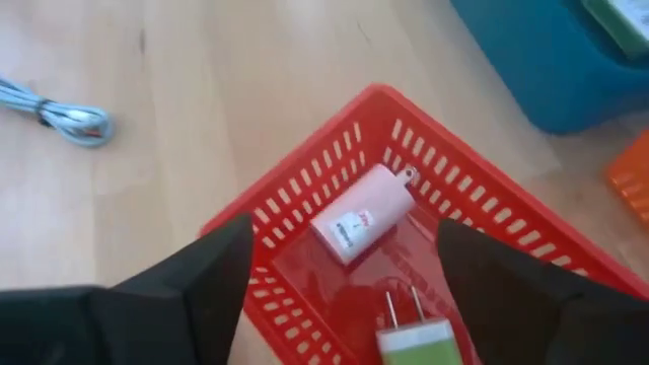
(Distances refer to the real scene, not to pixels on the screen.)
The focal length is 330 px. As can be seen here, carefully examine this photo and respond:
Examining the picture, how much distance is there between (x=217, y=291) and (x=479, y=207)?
0.424ft

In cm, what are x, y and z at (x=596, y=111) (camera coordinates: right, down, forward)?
(14.1, -3.6, 16.8)

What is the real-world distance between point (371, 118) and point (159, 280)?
0.129m

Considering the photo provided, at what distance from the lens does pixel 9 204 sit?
0.213 meters

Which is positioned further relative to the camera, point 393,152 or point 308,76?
point 308,76

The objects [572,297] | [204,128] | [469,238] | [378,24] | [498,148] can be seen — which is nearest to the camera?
[572,297]

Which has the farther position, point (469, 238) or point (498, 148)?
point (498, 148)

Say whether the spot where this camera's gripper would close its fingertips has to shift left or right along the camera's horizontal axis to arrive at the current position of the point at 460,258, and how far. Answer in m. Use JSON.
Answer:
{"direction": "right", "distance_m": 0.028}

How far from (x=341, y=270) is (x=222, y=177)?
0.094 metres

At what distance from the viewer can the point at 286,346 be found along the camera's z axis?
12.0cm

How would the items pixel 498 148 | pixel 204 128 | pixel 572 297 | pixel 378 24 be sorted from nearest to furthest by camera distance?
pixel 572 297, pixel 498 148, pixel 204 128, pixel 378 24

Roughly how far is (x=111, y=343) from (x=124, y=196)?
0.648 feet

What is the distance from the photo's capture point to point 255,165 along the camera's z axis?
0.685 ft

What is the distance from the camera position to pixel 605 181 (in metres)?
0.186

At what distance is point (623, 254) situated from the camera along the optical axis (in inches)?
6.75

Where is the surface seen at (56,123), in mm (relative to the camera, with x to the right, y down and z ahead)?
(-181, -39, 219)

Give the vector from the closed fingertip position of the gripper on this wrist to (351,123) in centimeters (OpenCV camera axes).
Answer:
(0.2, -4.6, 4.9)

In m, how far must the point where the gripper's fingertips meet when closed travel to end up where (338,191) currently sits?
0.077

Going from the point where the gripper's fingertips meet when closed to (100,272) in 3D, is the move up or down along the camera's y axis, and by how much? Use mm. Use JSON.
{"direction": "down", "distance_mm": 35}

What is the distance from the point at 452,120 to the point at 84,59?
0.920 feet

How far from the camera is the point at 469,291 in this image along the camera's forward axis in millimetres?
88

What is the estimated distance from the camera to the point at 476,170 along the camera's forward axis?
14.3 cm

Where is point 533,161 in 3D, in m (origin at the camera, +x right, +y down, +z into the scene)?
(0.125, -0.012, 0.195)

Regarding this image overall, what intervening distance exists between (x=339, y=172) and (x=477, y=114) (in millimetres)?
104

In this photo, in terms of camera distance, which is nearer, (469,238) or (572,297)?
(572,297)

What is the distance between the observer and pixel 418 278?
0.174 metres

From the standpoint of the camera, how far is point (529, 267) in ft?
0.241
